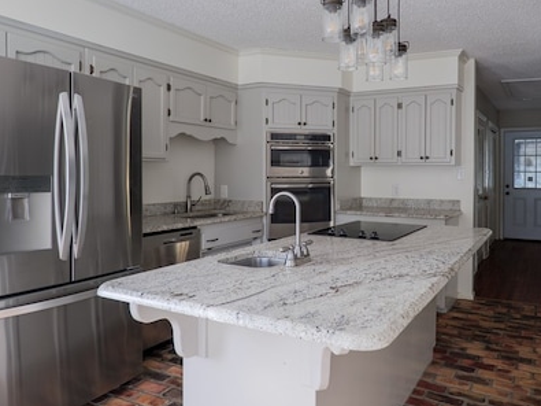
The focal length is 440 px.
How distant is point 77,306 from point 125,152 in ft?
2.74

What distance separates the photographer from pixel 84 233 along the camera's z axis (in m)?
2.41

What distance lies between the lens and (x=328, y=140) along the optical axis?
4.33m

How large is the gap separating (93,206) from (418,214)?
273 centimetres

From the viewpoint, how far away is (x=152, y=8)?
318 centimetres

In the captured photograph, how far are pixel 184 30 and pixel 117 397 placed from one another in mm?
2668

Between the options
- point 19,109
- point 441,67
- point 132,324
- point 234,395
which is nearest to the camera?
point 234,395

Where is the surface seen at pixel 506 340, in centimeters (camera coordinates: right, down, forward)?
(171, 100, 311)

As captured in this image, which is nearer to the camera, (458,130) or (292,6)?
(292,6)

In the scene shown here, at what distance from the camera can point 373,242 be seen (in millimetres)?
2360

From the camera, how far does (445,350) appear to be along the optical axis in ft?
9.90

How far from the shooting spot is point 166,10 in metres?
3.21

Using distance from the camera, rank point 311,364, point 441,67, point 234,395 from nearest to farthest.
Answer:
point 311,364 < point 234,395 < point 441,67

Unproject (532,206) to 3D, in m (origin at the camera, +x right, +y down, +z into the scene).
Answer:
(4.58, 0.07, 7.30)

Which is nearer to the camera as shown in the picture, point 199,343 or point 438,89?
point 199,343

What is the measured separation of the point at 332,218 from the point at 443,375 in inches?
78.6

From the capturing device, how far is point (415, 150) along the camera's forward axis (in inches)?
166

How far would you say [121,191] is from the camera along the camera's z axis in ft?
8.47

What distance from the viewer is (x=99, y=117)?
8.04 feet

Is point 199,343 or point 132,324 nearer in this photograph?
point 199,343

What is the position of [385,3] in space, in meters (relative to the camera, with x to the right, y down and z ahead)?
(0.77, -1.34, 2.82)

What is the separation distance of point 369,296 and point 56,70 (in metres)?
1.86

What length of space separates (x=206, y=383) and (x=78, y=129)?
1.39 metres
